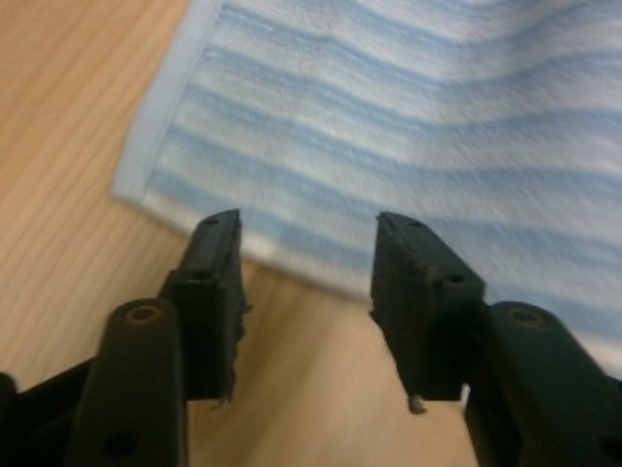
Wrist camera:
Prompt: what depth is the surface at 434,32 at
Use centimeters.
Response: The camera is 16.9 centimeters from the surface at 434,32.

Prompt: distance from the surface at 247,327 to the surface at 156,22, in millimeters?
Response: I get 122 millimeters.

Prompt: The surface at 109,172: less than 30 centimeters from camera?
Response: yes

